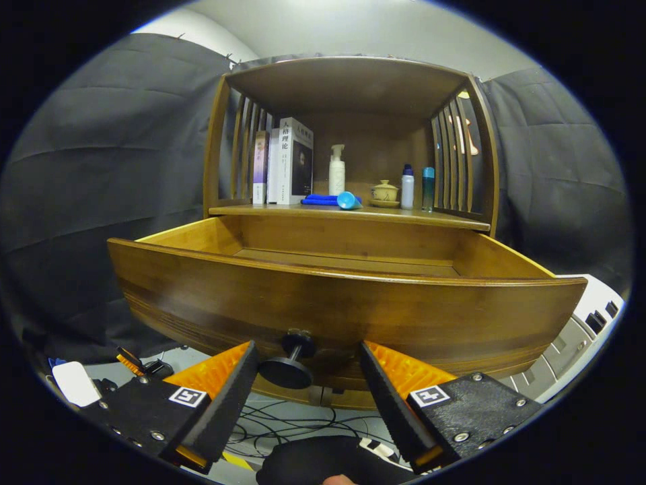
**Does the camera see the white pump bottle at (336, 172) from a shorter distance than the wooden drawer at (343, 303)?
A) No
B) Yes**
A

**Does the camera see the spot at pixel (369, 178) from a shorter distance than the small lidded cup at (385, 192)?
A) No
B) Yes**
A

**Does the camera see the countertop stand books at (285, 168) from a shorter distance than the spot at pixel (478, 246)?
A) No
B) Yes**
A

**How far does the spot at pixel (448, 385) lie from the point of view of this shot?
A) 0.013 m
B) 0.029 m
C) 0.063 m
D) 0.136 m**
C

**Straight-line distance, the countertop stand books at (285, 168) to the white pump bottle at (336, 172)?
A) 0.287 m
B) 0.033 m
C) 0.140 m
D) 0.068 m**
C

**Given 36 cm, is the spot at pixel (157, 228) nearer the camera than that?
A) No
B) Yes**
A

